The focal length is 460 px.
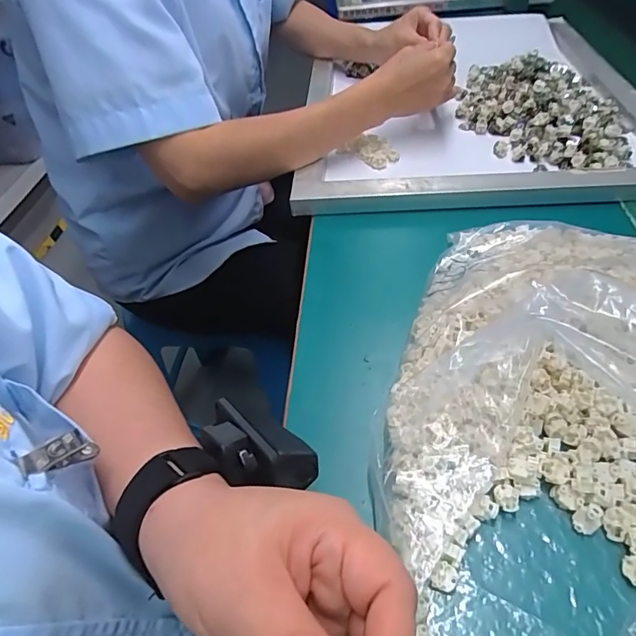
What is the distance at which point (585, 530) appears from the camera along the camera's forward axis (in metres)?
0.236

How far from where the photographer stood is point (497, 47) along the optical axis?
811 mm

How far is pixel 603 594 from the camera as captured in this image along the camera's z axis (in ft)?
0.719

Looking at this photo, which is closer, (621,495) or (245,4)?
(621,495)

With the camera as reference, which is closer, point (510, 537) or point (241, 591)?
point (241, 591)

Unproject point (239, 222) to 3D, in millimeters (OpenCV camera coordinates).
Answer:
(-113, -142, 691)

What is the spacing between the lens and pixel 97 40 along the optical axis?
1.322 ft

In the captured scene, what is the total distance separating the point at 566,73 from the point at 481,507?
60.7cm

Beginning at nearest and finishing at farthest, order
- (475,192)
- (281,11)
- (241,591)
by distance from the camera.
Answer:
(241,591) → (475,192) → (281,11)

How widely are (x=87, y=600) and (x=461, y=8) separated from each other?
1060 mm

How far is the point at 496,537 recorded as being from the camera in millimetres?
243

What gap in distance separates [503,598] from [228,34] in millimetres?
601

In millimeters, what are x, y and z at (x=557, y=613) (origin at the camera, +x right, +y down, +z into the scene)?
(119, 146, 216)

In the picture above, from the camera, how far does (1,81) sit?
178.4cm

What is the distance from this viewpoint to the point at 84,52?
1.324 ft

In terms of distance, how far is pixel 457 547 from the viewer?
9.16 inches

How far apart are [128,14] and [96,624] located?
440 millimetres

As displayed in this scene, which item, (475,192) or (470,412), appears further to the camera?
(475,192)

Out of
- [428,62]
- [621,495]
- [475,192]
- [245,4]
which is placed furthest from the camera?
[245,4]

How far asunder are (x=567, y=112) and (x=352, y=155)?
0.253m

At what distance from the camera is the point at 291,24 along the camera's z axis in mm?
752

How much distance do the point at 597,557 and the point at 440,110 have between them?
1.733 ft

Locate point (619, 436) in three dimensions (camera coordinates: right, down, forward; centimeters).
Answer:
(18.5, 7.2, 26.3)
